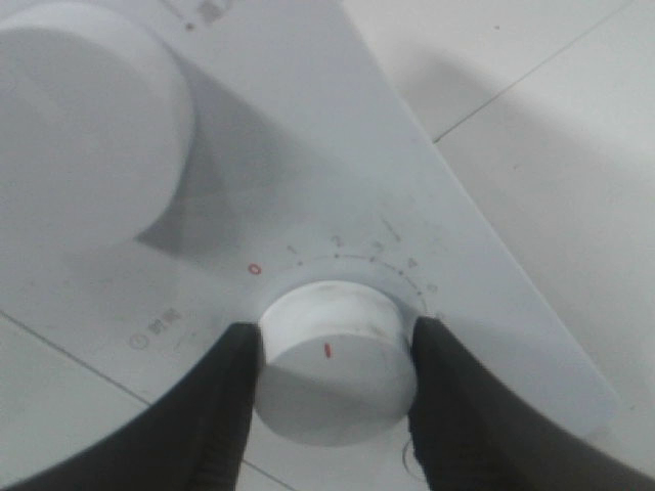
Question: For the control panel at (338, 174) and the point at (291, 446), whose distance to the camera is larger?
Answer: The farther one is the point at (291, 446).

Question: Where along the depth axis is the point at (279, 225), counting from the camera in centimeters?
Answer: It's 10.9 cm away.

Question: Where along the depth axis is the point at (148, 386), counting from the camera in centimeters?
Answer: Looks like 12.7 cm.

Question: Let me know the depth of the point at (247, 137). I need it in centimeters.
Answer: The depth is 9.9 cm.

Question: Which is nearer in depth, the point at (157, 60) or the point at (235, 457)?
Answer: I'd say the point at (157, 60).

